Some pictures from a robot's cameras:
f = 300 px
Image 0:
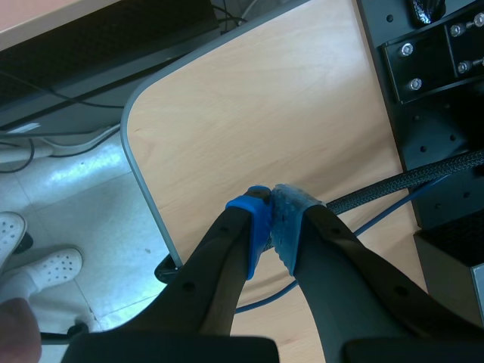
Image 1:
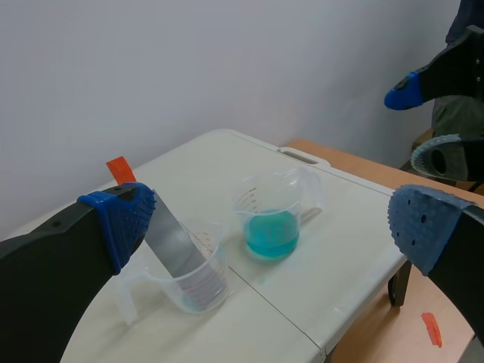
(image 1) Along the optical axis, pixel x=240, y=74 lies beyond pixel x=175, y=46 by 0.149 meters.
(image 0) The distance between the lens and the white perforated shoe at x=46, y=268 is 0.930 meters.
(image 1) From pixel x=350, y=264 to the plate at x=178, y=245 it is 0.214 meters.
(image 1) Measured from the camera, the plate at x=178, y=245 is 0.361 meters away.
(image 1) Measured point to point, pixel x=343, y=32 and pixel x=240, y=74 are 0.497 meters apart.
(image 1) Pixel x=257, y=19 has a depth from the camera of 0.837 meters.
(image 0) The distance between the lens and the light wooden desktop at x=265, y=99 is 0.266 meters.
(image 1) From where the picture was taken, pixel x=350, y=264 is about 0.369 meters away.
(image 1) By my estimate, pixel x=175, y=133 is 0.818 meters from the camera.
